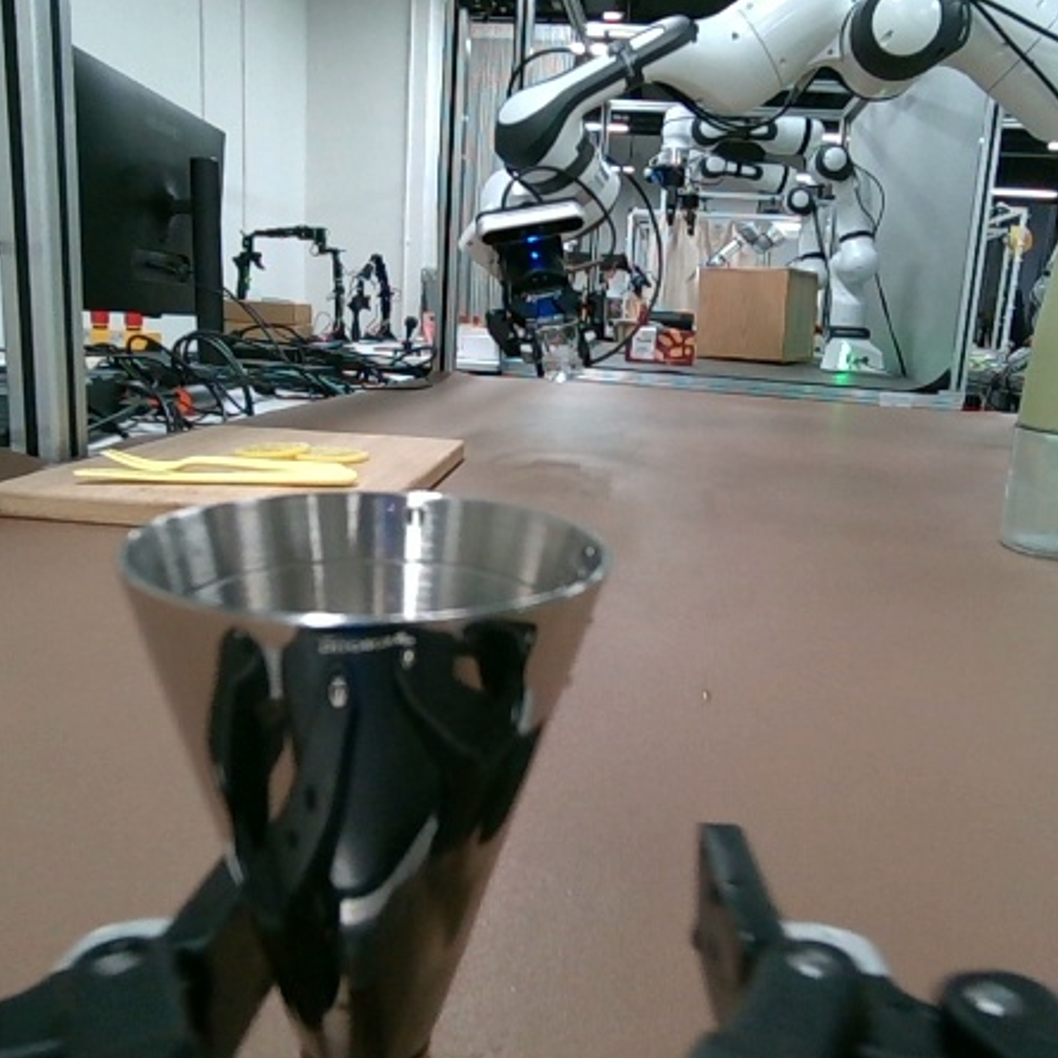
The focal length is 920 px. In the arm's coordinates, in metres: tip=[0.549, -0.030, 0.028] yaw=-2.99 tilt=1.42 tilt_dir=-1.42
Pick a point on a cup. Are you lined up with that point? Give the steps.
Cup: at (364, 643)
Spot straight below the gripper: (492, 1055)
Error right in the picture ≈ -0.007 m
Error up in the picture ≈ -0.080 m, ignoring height (the point only appears above the landing spot because of the viewpoint)
Picture right, in the arm's axes = (cos(yaw), sin(yaw)) = (cos(-2.99), sin(-2.99)) = (-0.989, -0.151)
Picture up, in the arm's axes = (-sin(yaw), cos(yaw)) = (0.151, -0.989)
Move = error right · picture right + error up · picture up = -0.007 · (-0.989, -0.151) + (-0.080) · (0.151, -0.989) = (-0.005, 0.080) m
New position = tip + move = (0.549, -0.030) + (-0.005, 0.080) = (0.544, 0.050) m
Length of the move = √((-0.005)² + 0.080²) = 0.080 m
Lined up (within 0.02 m)? 0.080 ≥ 0.02, so no
